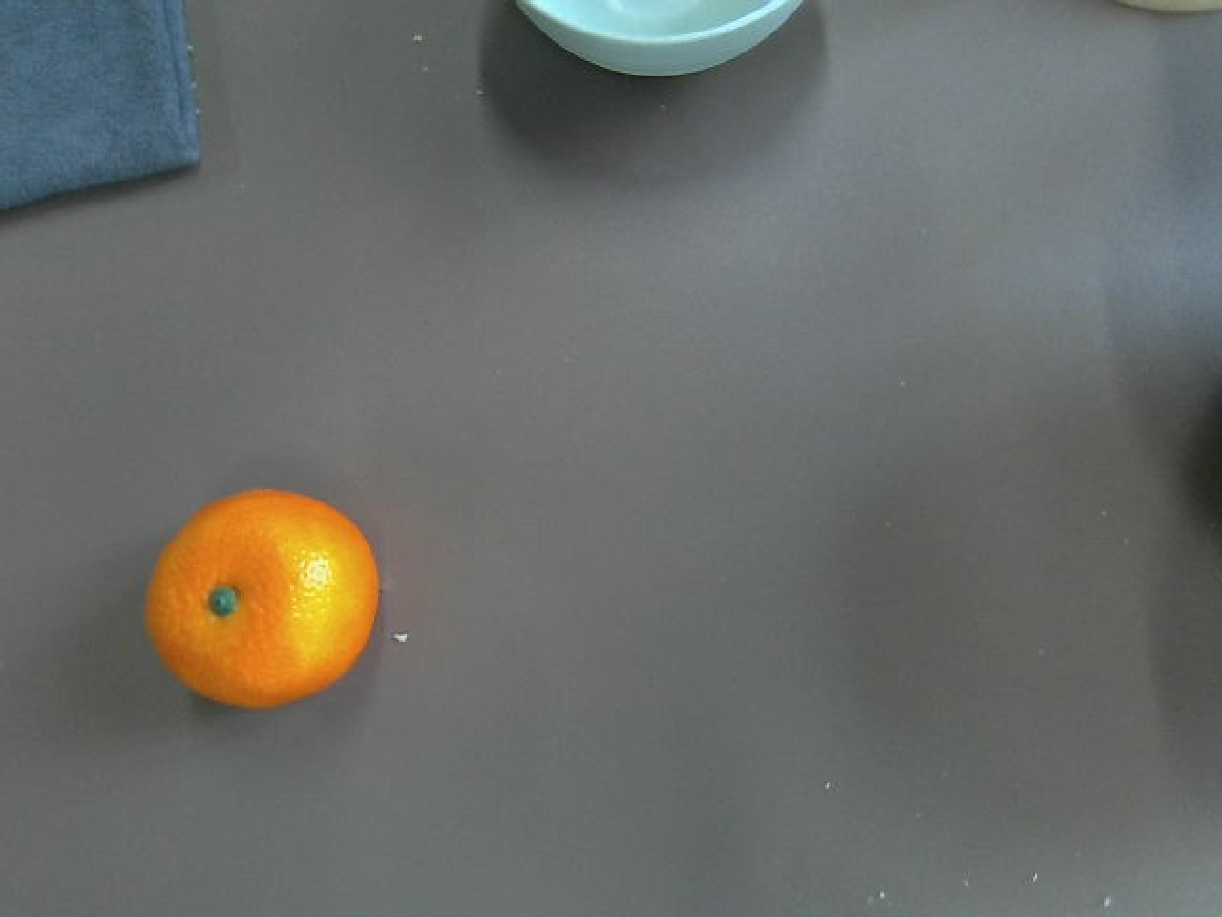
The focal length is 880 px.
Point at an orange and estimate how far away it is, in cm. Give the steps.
Location: (260, 600)
Endpoints: (152, 576), (372, 621)
Apparent size = √((372 - 152)² + (621 - 576)²) = 225 px
Actual size ≈ 7.1 cm
Distance = focal length × actual size / apparent size = 880 × 7.1 / 225 = 27.8 cm
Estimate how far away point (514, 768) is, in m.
0.32
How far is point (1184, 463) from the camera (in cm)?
31.2
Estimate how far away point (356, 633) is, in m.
0.29
